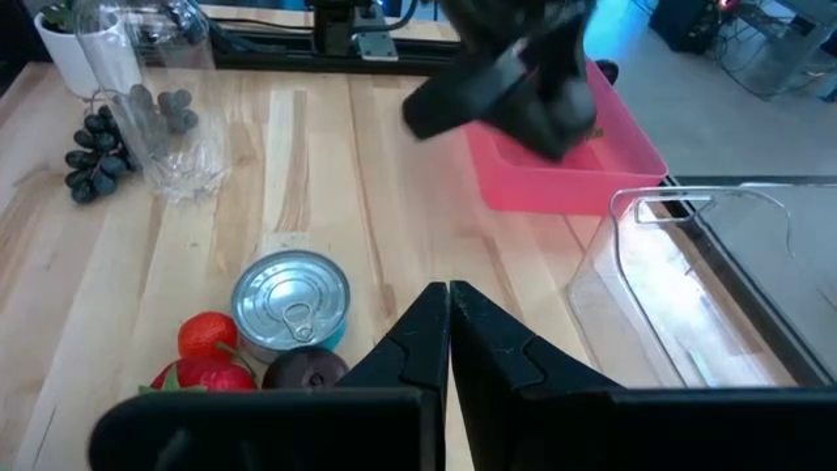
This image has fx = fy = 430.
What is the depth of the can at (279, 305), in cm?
29.9
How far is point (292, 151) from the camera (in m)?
0.467
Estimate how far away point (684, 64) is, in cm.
289.4
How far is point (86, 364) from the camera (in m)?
0.291
